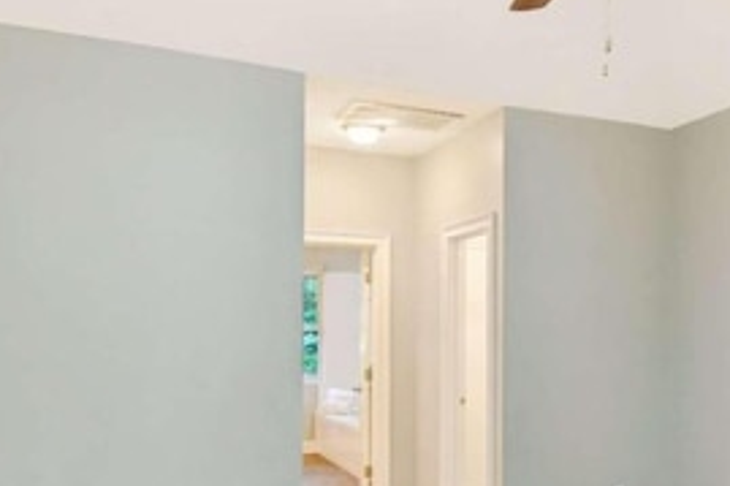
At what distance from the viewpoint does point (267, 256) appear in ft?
13.0

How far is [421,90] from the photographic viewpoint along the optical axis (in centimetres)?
435

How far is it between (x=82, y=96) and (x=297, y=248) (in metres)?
1.24

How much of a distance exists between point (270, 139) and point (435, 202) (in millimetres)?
1753

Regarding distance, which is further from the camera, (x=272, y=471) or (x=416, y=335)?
(x=416, y=335)

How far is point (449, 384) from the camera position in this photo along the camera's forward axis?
5.00m

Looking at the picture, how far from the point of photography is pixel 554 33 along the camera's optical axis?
13.4 feet

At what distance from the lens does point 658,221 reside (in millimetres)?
4824

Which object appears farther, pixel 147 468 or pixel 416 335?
pixel 416 335

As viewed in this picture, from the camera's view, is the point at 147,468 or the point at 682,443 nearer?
the point at 147,468

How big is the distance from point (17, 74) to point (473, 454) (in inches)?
164

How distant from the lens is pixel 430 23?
393cm

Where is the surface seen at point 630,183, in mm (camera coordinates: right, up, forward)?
(1818, 388, 4788)

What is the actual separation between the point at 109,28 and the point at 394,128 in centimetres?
192

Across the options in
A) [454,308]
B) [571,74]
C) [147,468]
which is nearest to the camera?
[147,468]

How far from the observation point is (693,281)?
4631 mm

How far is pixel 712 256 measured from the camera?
4.50 metres

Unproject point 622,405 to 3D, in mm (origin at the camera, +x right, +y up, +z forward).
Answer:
(1737, -1095, 4595)

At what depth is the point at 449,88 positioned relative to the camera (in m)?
4.34

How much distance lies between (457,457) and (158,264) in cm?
252

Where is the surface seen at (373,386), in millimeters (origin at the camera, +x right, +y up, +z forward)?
(97, -1137, 5596)

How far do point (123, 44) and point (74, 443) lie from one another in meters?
1.94

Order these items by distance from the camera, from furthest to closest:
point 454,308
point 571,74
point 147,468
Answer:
point 454,308 → point 571,74 → point 147,468
